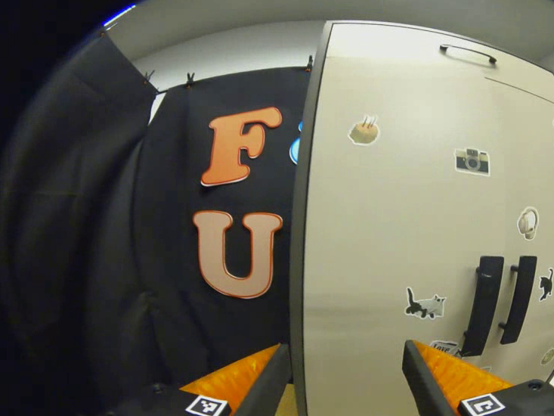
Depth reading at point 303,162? In this image, the depth of point 303,162 is roughly 33.9 cm.
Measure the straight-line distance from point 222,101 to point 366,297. The segment joining point 222,101 and point 366,297 has a length of 100.5 cm.
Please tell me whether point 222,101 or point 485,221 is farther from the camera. Of point 222,101 and point 485,221, the more distant from the viewpoint is point 222,101.
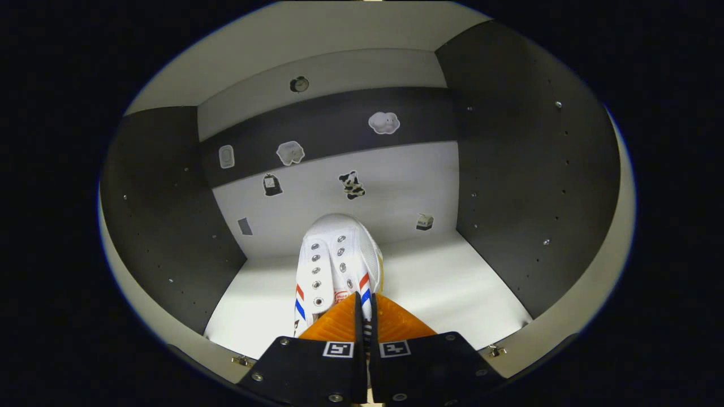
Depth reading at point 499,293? In this image, the depth of point 499,293 is roughly 12.8 cm.
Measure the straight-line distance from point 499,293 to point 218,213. The segment joining point 499,293 and point 218,213 has a length of 39.6 cm.
